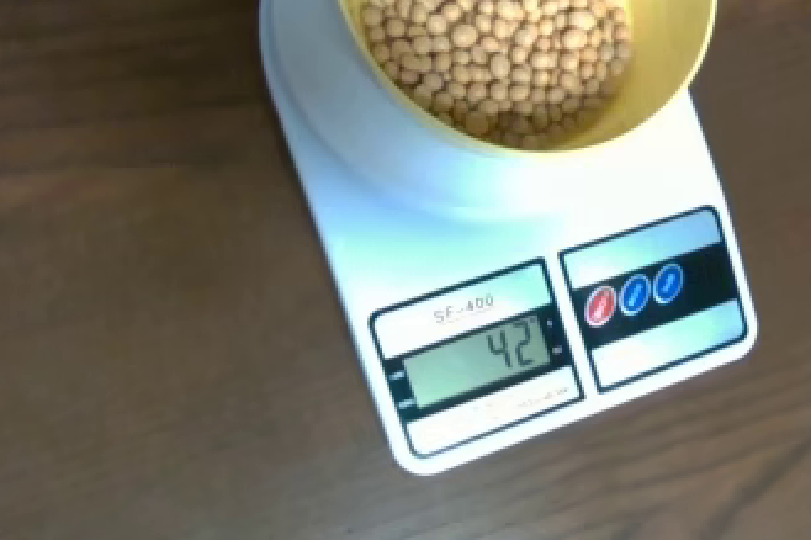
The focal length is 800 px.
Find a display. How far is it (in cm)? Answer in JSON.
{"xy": [491, 356], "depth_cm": 29.0}
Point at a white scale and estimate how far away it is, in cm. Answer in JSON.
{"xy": [541, 277], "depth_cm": 29.4}
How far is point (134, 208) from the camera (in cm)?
28.4
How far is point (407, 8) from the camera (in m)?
0.259
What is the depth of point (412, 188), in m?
0.260
